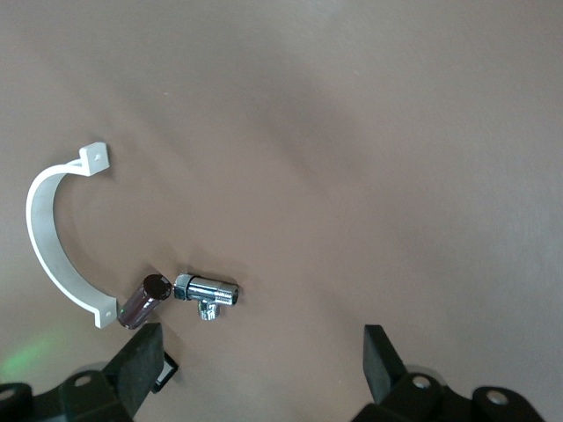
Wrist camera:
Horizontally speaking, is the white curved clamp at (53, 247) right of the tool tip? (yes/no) no
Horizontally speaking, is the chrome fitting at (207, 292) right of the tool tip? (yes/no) no
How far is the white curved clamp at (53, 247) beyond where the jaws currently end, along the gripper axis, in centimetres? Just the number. 20.8
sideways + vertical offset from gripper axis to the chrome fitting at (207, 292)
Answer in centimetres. 6.0 left; 2.1 down
